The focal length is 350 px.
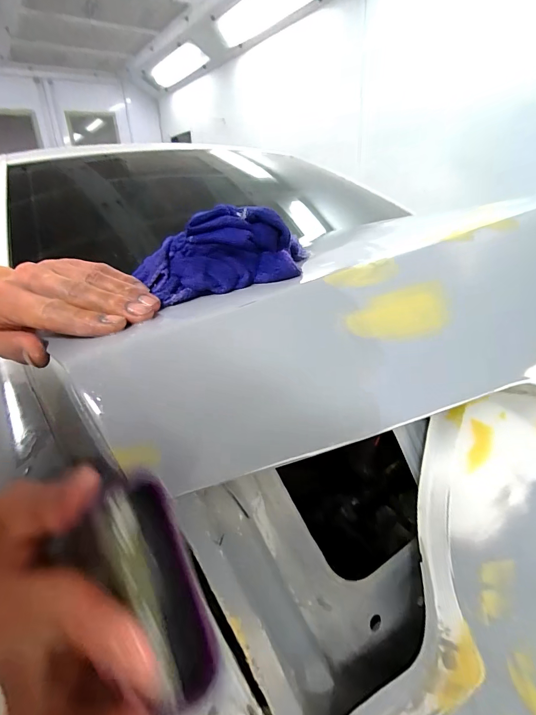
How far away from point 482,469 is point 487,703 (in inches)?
5.84

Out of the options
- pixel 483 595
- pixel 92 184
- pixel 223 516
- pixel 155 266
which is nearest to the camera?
pixel 223 516

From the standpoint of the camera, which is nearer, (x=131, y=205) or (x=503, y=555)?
(x=503, y=555)

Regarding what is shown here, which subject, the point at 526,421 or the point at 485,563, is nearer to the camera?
the point at 485,563

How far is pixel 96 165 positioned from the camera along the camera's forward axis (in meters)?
1.093

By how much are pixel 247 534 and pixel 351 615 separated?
0.119 meters

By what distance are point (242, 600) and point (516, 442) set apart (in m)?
0.293

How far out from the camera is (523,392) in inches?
11.66

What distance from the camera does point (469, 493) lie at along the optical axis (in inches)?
12.52

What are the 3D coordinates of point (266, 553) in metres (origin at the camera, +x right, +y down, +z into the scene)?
(-0.004, 0.133, 0.266)

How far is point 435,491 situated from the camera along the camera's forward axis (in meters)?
0.309

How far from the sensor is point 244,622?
0.653 ft

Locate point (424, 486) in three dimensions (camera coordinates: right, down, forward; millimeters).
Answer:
(122, 98, 311)

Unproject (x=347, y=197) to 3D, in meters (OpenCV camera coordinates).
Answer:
(0.287, -0.622, 1.291)

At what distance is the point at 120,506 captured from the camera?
132mm

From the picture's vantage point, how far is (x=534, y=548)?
0.349 metres

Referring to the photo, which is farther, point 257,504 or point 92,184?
point 92,184

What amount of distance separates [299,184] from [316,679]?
1.394m

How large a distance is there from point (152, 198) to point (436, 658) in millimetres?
1311

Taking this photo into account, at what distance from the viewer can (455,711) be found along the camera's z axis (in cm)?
23.1

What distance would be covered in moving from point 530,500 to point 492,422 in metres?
0.081

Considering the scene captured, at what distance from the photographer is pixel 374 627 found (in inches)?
12.01

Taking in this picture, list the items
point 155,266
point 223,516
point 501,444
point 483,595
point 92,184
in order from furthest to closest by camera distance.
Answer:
point 92,184, point 501,444, point 483,595, point 155,266, point 223,516
